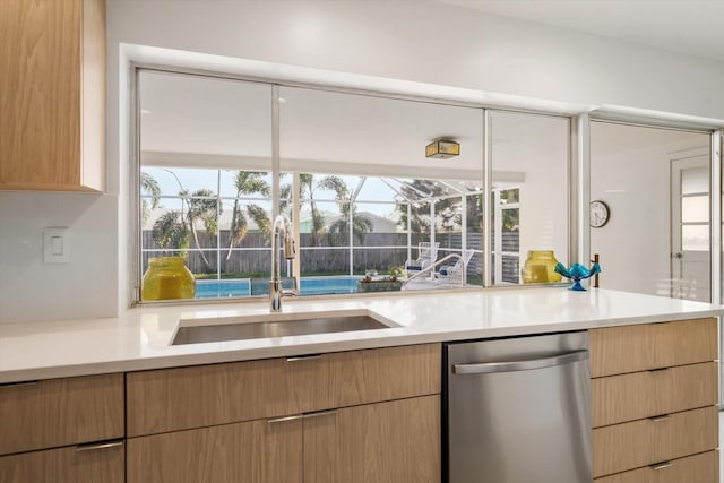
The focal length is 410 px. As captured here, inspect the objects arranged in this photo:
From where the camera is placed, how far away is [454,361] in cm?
133

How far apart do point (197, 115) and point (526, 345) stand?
1.73 meters

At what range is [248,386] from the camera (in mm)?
1120

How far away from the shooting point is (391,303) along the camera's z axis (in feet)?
6.09

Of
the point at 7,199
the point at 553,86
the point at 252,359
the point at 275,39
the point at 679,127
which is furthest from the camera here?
the point at 679,127

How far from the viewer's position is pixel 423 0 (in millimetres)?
1965

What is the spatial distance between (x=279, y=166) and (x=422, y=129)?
0.86m

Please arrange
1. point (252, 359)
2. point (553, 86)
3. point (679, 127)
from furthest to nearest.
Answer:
point (679, 127), point (553, 86), point (252, 359)

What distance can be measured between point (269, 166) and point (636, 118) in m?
2.33

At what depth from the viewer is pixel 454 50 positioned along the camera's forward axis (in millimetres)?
2020

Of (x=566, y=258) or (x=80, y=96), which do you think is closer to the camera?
(x=80, y=96)

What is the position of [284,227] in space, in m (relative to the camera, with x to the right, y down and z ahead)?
(-0.32, -0.06, 1.65)

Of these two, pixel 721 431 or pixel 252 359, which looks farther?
pixel 721 431

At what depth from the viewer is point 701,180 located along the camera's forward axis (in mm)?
2908

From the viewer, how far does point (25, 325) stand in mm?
1423

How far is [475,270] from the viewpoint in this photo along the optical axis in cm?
237

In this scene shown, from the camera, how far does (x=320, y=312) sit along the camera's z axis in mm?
1682

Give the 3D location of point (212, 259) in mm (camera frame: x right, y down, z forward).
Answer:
(-709, 86, 1919)

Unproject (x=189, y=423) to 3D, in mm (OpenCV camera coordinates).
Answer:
(-453, 478, 1065)

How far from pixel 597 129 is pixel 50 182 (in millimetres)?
2865

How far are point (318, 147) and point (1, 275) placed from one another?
1.40 meters

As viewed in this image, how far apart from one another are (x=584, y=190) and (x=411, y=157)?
1.11 m

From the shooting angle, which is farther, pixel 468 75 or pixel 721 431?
pixel 721 431
